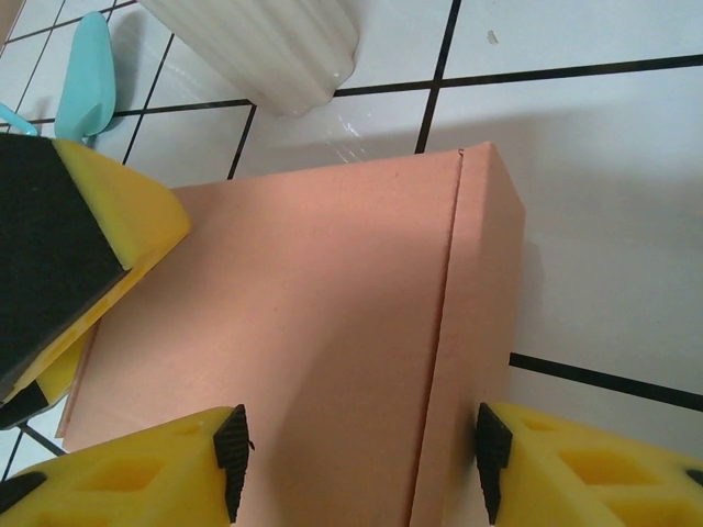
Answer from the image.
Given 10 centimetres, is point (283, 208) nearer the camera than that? No
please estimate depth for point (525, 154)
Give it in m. Approx. 0.147 metres
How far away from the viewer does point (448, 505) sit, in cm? Approx. 8.4 centimetres
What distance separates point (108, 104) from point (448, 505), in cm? Approx. 30.9 centimetres
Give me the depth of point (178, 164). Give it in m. Approx. 0.242 metres
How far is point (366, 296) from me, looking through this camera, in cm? Approx. 10.4 centimetres
